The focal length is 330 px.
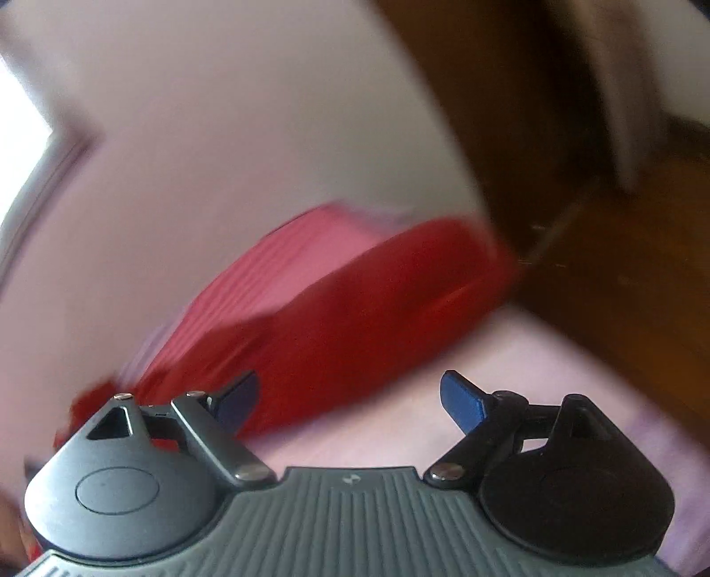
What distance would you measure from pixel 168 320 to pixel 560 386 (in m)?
0.520

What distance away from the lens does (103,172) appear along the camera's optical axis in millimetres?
365

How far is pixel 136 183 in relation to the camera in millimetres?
396

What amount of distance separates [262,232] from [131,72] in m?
0.348

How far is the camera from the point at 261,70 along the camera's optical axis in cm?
40.2

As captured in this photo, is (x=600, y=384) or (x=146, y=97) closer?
(x=600, y=384)

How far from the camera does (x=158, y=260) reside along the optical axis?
1.483 feet

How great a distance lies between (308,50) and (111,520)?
57.1 centimetres

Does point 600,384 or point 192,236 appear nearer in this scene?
point 600,384

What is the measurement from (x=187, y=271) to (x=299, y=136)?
0.902 feet

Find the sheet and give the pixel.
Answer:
(376,426)

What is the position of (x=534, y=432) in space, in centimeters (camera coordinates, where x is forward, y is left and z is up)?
(7.9, -5.4, -4.0)

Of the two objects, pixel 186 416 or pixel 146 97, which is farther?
pixel 146 97

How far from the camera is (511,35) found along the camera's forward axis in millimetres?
513

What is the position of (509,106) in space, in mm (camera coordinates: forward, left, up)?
(588, -362, 429)

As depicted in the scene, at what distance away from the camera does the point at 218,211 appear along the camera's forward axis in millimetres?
463

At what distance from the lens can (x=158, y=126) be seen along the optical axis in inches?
14.82

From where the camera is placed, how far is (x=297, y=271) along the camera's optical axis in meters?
0.360
